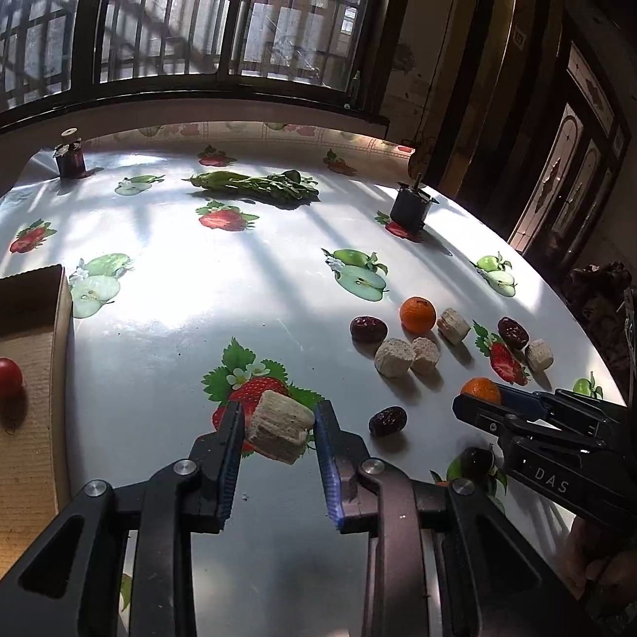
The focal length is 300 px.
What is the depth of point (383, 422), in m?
0.175
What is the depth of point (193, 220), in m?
0.334
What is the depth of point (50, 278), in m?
0.196
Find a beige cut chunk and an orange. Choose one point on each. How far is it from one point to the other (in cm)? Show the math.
Beige cut chunk: at (279, 428), depth ~ 10.4 cm
Orange: at (417, 312), depth ~ 24.5 cm
Difference across the image ~ 13.2 cm
Depth difference = 24.5 - 10.4 = 14.1 cm
Total distance = sqrt(difference across the image**2 + depth difference**2) = sqrt(13.2**2 + 14.1**2) = 19.3 cm
